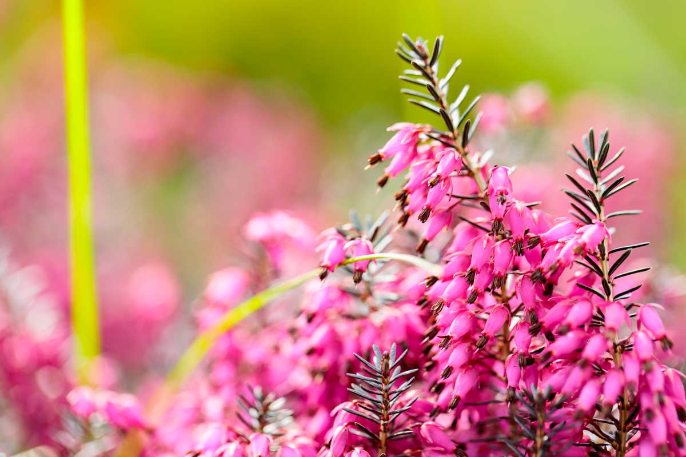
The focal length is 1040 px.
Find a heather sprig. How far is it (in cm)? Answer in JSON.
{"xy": [263, 412], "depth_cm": 16.4}
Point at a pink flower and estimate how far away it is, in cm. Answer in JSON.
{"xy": [226, 286], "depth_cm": 20.4}
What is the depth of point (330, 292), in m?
0.18
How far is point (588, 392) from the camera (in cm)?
14.6
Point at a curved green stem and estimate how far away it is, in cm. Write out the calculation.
Pixel: (262, 301)
Opposite edges: (167, 375), (416, 256)
Size in pixels = sqrt((416 - 167)^2 + (375 - 256)^2) = 276 px
Actual size ≈ 5.0 cm
Distance = focal length * actual size / size in pixels = 1040 * 5.0 / 276 = 18.8 cm
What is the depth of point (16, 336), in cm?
21.6
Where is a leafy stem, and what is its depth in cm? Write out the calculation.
Pixel: (441, 98)
Opposite edges: (404, 33), (485, 191)
Size in pixels = sqrt((485 - 404)^2 + (191 - 33)^2) = 178 px
Actual size ≈ 2.8 cm
Distance = focal length * actual size / size in pixels = 1040 * 2.8 / 178 = 16.4 cm
